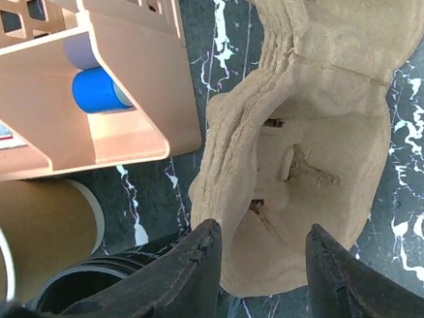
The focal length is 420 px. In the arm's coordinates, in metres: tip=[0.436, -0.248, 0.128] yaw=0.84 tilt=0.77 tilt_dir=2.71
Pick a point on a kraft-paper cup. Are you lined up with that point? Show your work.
Kraft-paper cup: at (44, 225)
Spot straight below the gripper: (308, 189)
Offset right in the image: about -0.148 m
Offset up in the image: about -0.022 m
Image right, in the arm's axes = (cos(yaw), sin(yaw)) = (cos(0.84), sin(0.84)) = (0.667, 0.745)
Image up, in the arm's axes = (-sin(yaw), cos(yaw)) = (-0.745, 0.667)
Move = offset right * image right + offset up * image up = -0.148 * (0.667, 0.745) + (-0.022) * (-0.745, 0.667) = (-0.082, -0.125) m
Target = tip + move = (0.436, -0.248) + (-0.082, -0.125) = (0.354, -0.373) m
Distance to move = sqrt((-0.082)^2 + (-0.125)^2) = 0.149 m
Lined up (within 0.02 m)? 0.149 >= 0.02, so no
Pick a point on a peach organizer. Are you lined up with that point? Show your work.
Peach organizer: at (127, 50)
Spot straight below the gripper: (308, 189)
Offset right in the image: about -0.080 m
Offset up in the image: about 0.072 m
Image right, in the arm's axes = (cos(yaw), sin(yaw)) = (cos(0.84), sin(0.84)) = (0.667, 0.745)
Image up, in the arm's axes = (-sin(yaw), cos(yaw)) = (-0.745, 0.667)
Move = offset right * image right + offset up * image up = -0.080 * (0.667, 0.745) + 0.072 * (-0.745, 0.667) = (-0.107, -0.012) m
Target = tip + move = (0.436, -0.248) + (-0.107, -0.012) = (0.329, -0.260) m
Distance to move = sqrt((-0.107)^2 + (-0.012)^2) = 0.108 m
Lined up (within 0.02 m)? 0.108 >= 0.02, so no
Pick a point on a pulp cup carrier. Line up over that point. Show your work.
Pulp cup carrier: at (320, 89)
Spot straight below the gripper: (308, 189)
Offset right in the image: about 0.014 m
Offset up in the image: about 0.052 m
Image right, in the arm's axes = (cos(yaw), sin(yaw)) = (cos(0.84), sin(0.84)) = (0.667, 0.745)
Image up, in the arm's axes = (-sin(yaw), cos(yaw)) = (-0.745, 0.667)
Move = offset right * image right + offset up * image up = 0.014 * (0.667, 0.745) + 0.052 * (-0.745, 0.667) = (-0.029, 0.045) m
Target = tip + move = (0.436, -0.248) + (-0.029, 0.045) = (0.407, -0.203) m
Distance to move = sqrt((-0.029)^2 + 0.045^2) = 0.054 m
Lined up to begin with (within 0.02 m)? 0.054 >= 0.02, so no
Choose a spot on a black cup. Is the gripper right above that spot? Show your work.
Black cup: at (83, 285)
Spot straight below the gripper: (308, 189)
Offset right in the image: about -0.093 m
Offset up in the image: about -0.037 m
Image right, in the arm's axes = (cos(yaw), sin(yaw)) = (cos(0.84), sin(0.84)) = (0.667, 0.745)
Image up, in the arm's axes = (-sin(yaw), cos(yaw)) = (-0.745, 0.667)
Move = offset right * image right + offset up * image up = -0.093 * (0.667, 0.745) + (-0.037) * (-0.745, 0.667) = (-0.034, -0.094) m
Target = tip + move = (0.436, -0.248) + (-0.034, -0.094) = (0.402, -0.342) m
Distance to move = sqrt((-0.034)^2 + (-0.094)^2) = 0.100 m
Lined up (within 0.02 m)? 0.100 >= 0.02, so no
